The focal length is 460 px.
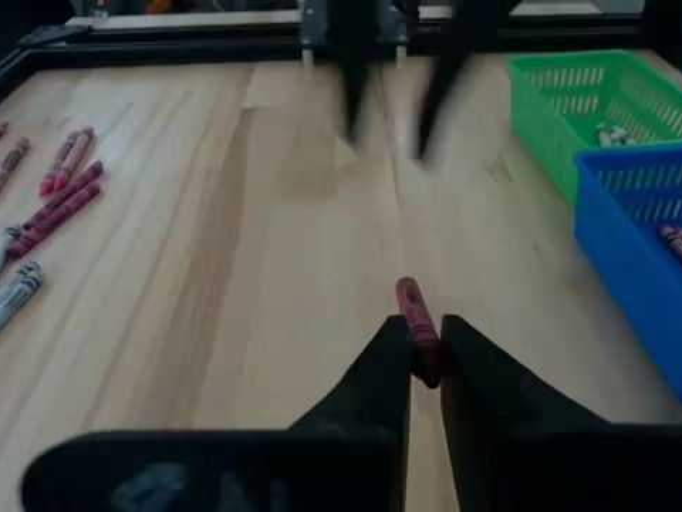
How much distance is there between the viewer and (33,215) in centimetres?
34.3

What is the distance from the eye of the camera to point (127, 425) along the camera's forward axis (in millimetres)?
227

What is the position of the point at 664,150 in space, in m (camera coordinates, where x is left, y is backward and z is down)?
(-0.200, -0.266, -0.066)

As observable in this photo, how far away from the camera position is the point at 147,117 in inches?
18.01

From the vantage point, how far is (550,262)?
0.282m

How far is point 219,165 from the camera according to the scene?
15.27 inches

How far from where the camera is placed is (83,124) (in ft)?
1.481

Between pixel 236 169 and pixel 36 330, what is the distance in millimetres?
177

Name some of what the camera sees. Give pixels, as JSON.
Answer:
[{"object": "maroon crayon", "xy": [418, 316]}]

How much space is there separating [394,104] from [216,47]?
0.227 metres

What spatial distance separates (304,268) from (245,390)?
0.289ft

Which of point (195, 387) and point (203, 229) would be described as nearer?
point (195, 387)

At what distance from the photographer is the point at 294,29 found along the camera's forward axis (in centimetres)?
56.1

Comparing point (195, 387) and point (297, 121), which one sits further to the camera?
point (297, 121)

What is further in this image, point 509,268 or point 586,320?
point 509,268

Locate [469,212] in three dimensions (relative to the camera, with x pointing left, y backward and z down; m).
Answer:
(-0.092, -0.323, -0.031)

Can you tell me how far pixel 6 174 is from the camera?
0.389 meters

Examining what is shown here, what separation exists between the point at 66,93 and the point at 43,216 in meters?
0.229
